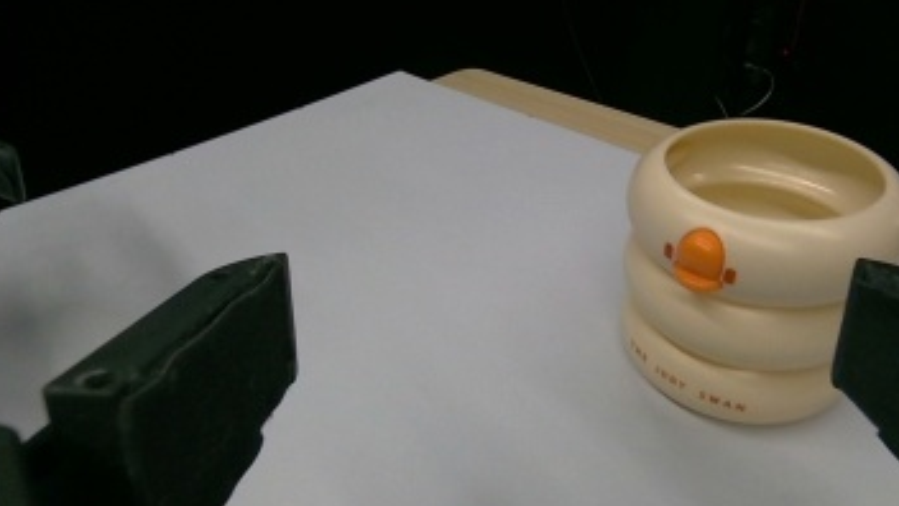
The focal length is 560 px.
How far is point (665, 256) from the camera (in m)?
0.200
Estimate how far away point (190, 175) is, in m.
0.456
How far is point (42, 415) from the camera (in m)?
0.264
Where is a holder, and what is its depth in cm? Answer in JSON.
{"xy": [770, 269], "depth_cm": 18.1}
